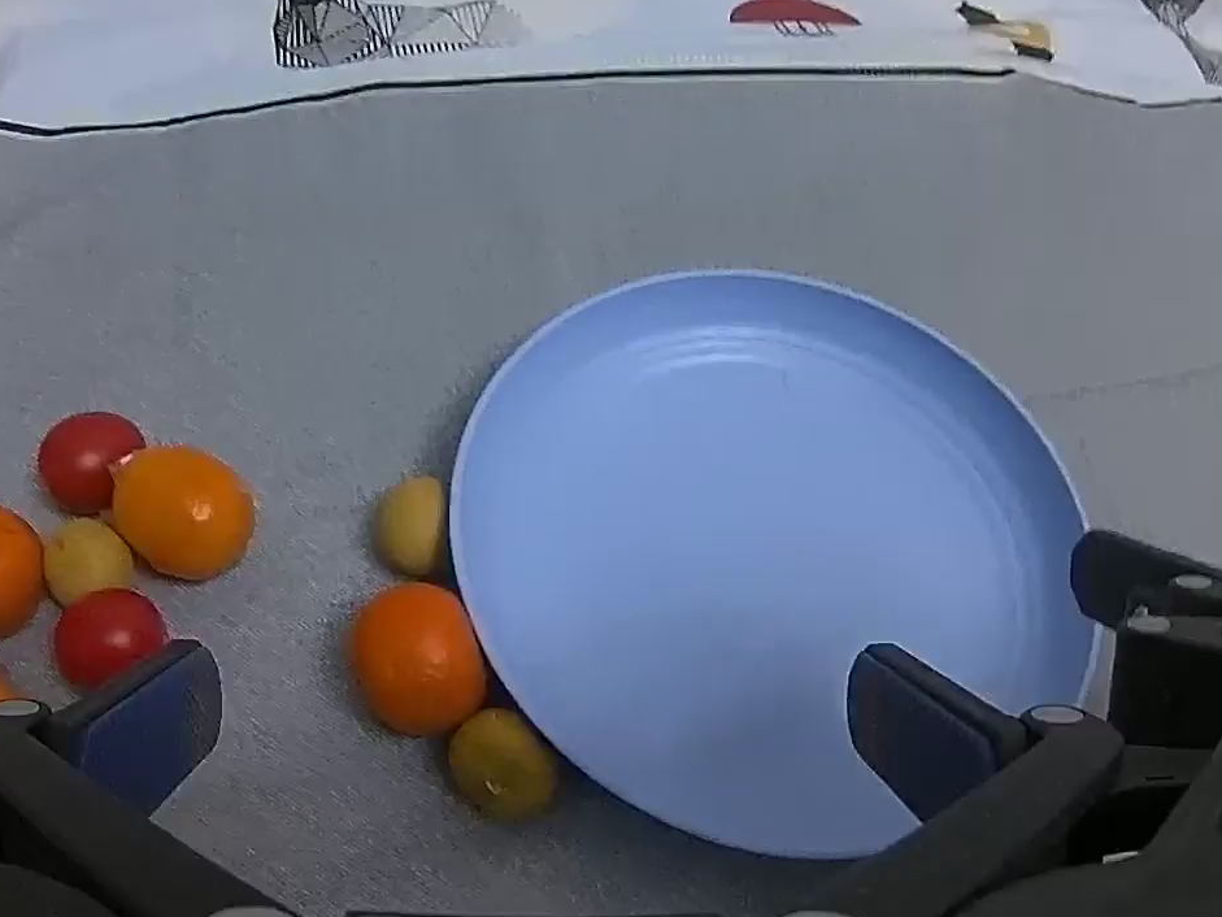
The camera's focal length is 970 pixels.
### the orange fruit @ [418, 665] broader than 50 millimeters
no

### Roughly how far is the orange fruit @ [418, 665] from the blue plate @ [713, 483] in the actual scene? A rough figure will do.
That's roughly 116 millimeters.

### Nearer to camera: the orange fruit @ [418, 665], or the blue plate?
The orange fruit, by the look of it.

